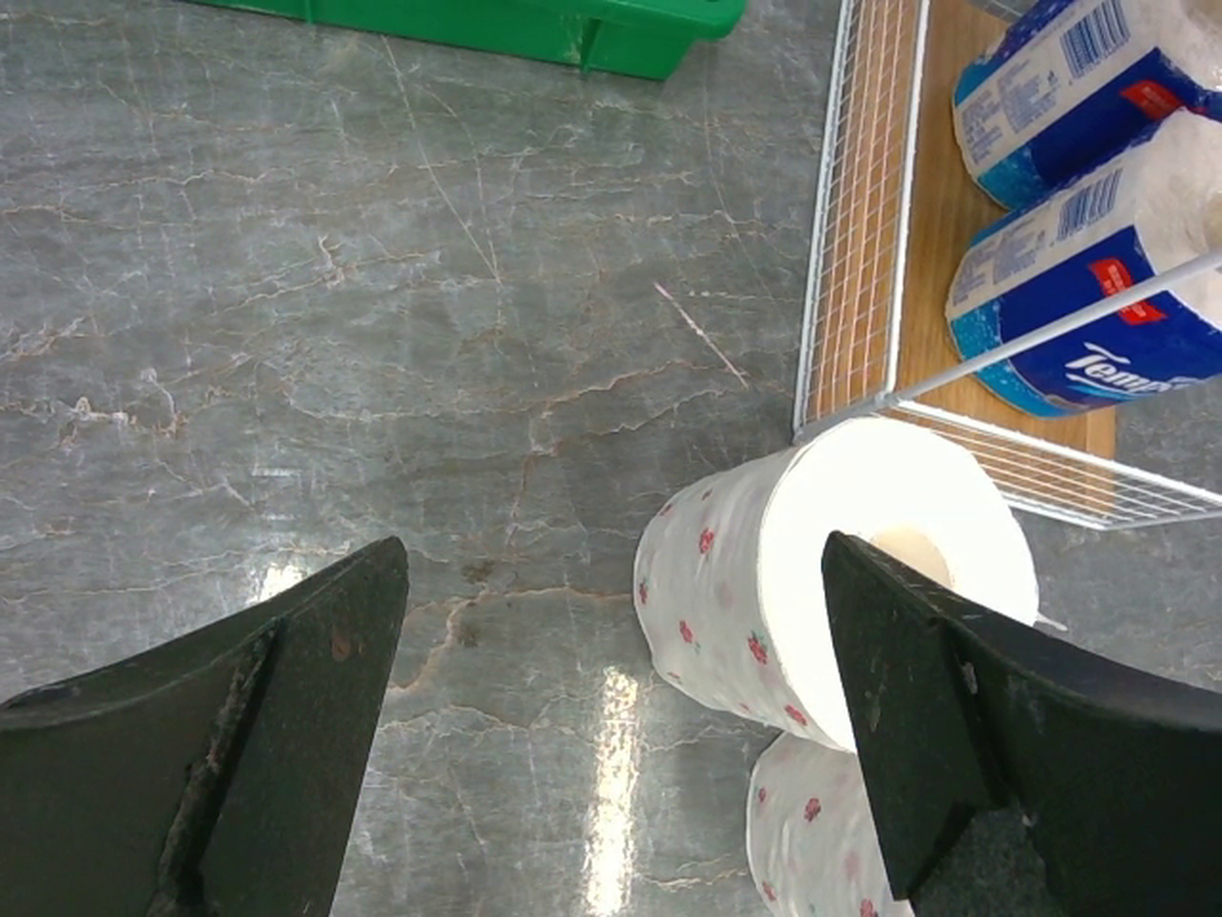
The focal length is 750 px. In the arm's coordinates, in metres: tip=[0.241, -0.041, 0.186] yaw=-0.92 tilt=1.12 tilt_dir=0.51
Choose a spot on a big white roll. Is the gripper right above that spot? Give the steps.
Big white roll: pixel (812, 841)
Going straight down, the gripper lands at: (497, 593)
Error right in the picture ≈ 0.116 m
Error up in the picture ≈ -0.094 m
Picture right, in the arm's axes = (cos(yaw), sin(yaw)) = (cos(-0.92), sin(-0.92)) = (0.606, -0.796)
Picture up, in the arm's axes = (-sin(yaw), cos(yaw)) = (0.796, 0.606)
Move = error right × picture right + error up × picture up = 0.116 × (0.606, -0.796) + (-0.094) × (0.796, 0.606) = (-0.005, -0.149) m
Goal = tip + move = (0.241, -0.041) + (-0.005, -0.149) = (0.236, -0.190) m
Distance to move = √((-0.005)² + (-0.149)²) = 0.149 m
Lined up (within 0.02 m)? 0.149 ≥ 0.02, so no
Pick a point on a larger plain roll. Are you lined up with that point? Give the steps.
Larger plain roll: pixel (732, 610)
Going straight down, the gripper lands at: (497, 593)
Error right in the picture ≈ 0.063 m
Error up in the picture ≈ -0.009 m
Picture right, in the arm's axes = (cos(yaw), sin(yaw)) = (cos(-0.92), sin(-0.92)) = (0.606, -0.796)
Picture up, in the arm's axes = (-sin(yaw), cos(yaw)) = (0.796, 0.606)
Move = error right × picture right + error up × picture up = 0.063 × (0.606, -0.796) + (-0.009) × (0.796, 0.606) = (0.031, -0.056) m
Goal = tip + move = (0.241, -0.041) + (0.031, -0.056) = (0.272, -0.097) m
Distance to move = √(0.031² + (-0.056)²) = 0.064 m
Lined up (within 0.02 m)? 0.064 ≥ 0.02, so no
